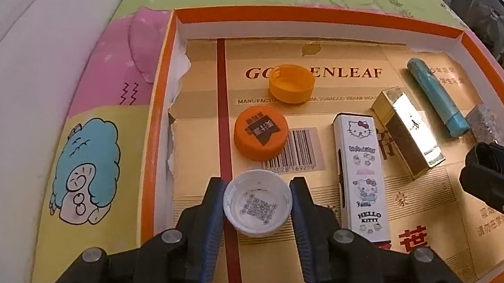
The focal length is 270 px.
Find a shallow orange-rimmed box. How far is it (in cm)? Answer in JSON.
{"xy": [297, 22], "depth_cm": 21.2}
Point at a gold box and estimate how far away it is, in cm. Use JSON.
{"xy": [416, 142], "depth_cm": 14.2}
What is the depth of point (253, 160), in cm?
14.7
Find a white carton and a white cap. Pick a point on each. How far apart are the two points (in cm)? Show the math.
White carton: pixel (365, 211), depth ≈ 12.3 cm
White cap: pixel (258, 200), depth ≈ 11.6 cm
Offset in the image plane ≈ 5.6 cm
Depth offset = 12.3 - 11.6 = 0.7 cm
Total distance = sqrt(offset in the image plane^2 + depth offset^2) = sqrt(5.6^2 + 0.7^2) = 5.6 cm
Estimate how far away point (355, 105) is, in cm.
17.9
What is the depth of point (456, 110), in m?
0.169
